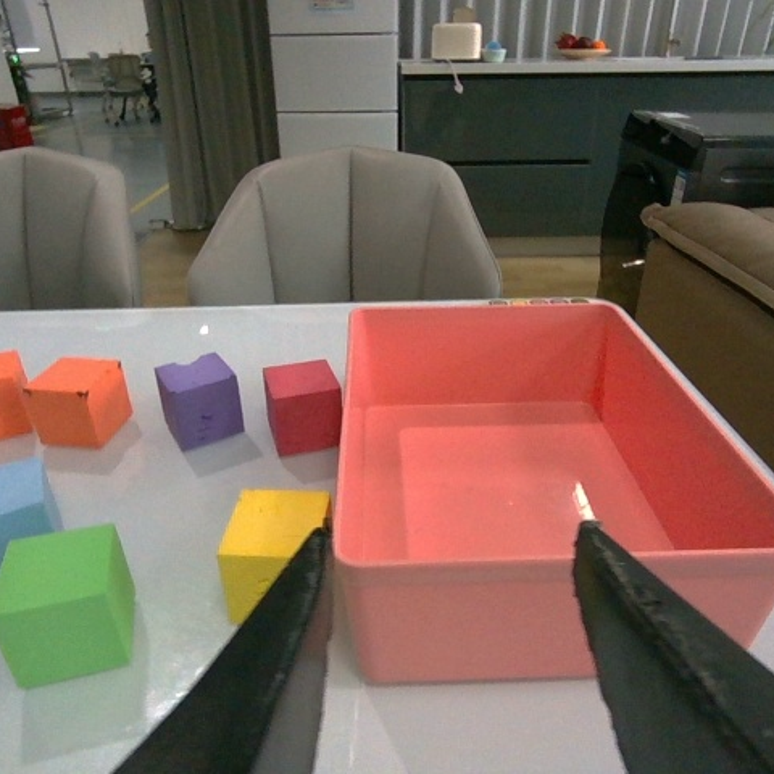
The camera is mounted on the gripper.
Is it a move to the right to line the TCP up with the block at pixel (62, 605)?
nope

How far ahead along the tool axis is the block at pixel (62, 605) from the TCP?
0.169 m along the approach axis.

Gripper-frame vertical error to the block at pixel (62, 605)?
Moving 0.206 m down aligns it.

